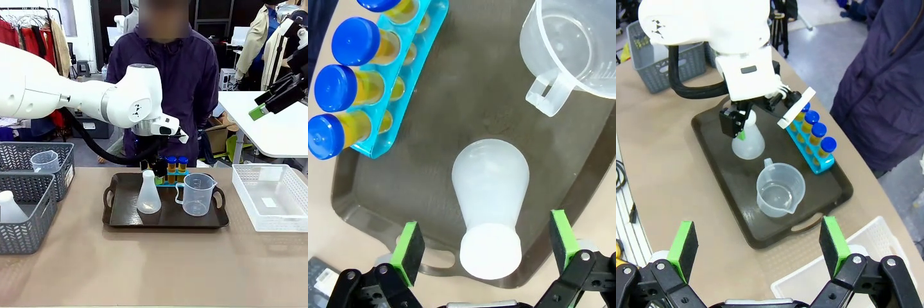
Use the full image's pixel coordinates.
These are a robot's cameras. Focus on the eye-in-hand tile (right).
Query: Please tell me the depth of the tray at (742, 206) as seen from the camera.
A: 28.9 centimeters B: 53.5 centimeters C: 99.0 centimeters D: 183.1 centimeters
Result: B
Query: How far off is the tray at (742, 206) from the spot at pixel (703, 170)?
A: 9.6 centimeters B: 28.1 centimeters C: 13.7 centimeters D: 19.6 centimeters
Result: C
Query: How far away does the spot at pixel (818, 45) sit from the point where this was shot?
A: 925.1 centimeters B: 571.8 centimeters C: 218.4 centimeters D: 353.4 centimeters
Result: C
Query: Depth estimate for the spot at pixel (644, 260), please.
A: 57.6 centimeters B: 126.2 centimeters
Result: A
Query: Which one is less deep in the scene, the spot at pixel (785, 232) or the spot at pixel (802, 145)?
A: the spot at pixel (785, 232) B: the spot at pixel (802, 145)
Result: A
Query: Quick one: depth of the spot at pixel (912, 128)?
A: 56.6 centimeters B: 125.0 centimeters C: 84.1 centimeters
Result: A
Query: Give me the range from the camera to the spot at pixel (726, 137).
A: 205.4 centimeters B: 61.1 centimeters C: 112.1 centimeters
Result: B
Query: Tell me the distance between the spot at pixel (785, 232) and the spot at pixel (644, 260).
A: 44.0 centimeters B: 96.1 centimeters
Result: A
